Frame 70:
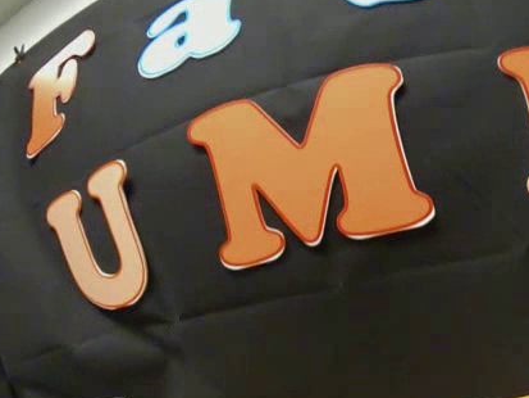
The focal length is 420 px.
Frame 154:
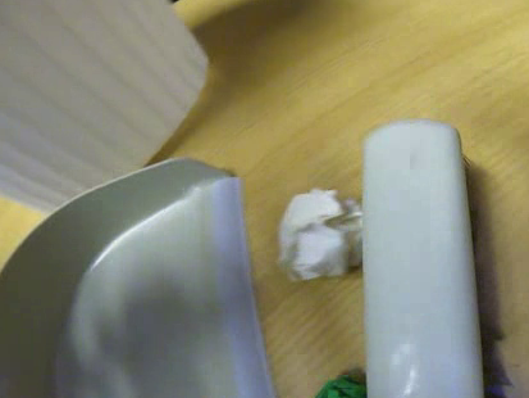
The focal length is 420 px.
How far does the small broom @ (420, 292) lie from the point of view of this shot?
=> Approximately 95mm.
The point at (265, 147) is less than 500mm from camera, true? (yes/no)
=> yes
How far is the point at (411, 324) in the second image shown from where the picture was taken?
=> It's about 92mm away.
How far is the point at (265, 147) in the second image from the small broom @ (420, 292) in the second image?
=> Around 142mm, point to point.
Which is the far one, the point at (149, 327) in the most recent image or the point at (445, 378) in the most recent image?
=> Looks like the point at (149, 327) in the most recent image.
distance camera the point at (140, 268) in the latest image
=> Roughly 224mm.
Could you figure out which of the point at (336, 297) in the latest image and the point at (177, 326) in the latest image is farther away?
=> The point at (177, 326) in the latest image is more distant.
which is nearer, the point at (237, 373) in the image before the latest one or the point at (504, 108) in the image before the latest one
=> The point at (504, 108) in the image before the latest one is in front.
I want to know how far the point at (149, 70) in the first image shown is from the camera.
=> Looks like 751mm.
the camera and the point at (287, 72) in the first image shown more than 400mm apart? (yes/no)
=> yes
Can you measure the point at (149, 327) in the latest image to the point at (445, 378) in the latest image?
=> 166mm or so.
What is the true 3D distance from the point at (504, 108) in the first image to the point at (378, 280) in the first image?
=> Just about 361mm.
